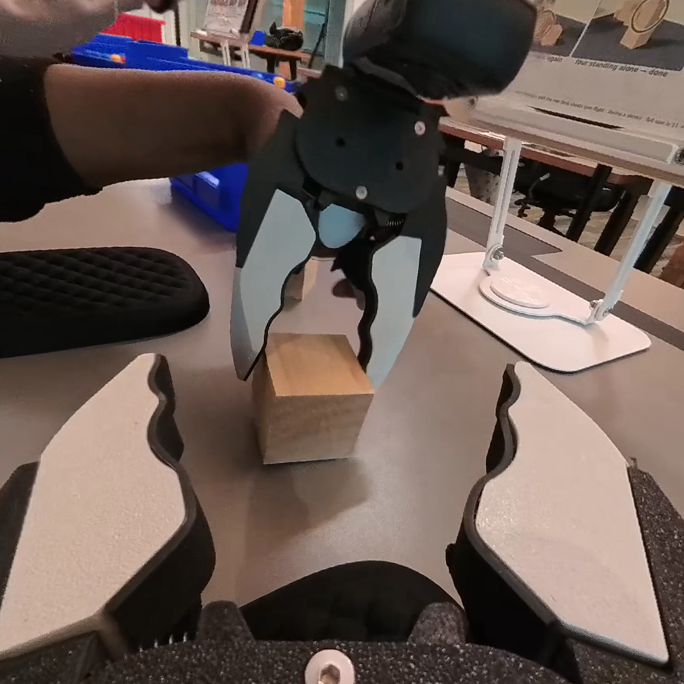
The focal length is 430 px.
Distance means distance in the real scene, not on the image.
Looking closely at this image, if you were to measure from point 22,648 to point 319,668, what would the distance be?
39mm

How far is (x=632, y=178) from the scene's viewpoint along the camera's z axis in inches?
65.14

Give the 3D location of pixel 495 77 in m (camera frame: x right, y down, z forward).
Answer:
(0.047, -0.079, 0.141)

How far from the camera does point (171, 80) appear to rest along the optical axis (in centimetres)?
26.4

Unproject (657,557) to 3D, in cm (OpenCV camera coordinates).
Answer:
(5.0, 3.4, 6.5)

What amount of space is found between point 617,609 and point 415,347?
29.5cm

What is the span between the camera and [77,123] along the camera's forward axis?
0.260 metres

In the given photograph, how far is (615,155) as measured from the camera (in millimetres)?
329

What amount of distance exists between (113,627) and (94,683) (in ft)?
0.036

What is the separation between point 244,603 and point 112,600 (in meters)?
0.127

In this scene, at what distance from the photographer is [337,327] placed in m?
0.359

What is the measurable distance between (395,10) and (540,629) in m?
0.161

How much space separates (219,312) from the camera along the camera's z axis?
1.149 feet

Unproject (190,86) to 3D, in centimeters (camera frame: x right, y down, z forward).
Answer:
(-8.9, -14.6, 26.3)

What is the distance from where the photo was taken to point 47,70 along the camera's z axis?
25.8cm

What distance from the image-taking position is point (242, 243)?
0.202m

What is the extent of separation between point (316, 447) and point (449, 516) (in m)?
0.078

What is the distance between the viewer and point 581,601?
5.8 centimetres
